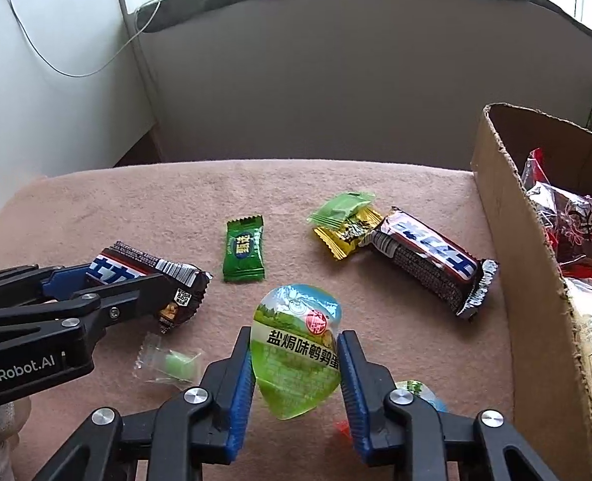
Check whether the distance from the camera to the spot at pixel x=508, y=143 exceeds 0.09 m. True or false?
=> true
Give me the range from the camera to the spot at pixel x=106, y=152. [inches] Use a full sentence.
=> Seen from the camera, the spot at pixel x=106, y=152 lies at a depth of 22.7 in.
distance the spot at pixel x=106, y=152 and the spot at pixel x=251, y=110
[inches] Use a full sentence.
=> From the spot at pixel x=106, y=152 to the spot at pixel x=251, y=110 it is 13.5 in.
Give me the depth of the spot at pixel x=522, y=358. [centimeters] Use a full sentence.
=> From where the picture was taken, the spot at pixel x=522, y=358 is about 10.8 cm away.
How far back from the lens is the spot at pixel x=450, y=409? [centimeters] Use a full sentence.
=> The range from the camera to the spot at pixel x=450, y=409 is 11.3 cm.
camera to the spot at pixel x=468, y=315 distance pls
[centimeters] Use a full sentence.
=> Measured from the camera, the spot at pixel x=468, y=315 is 13.9 cm away.
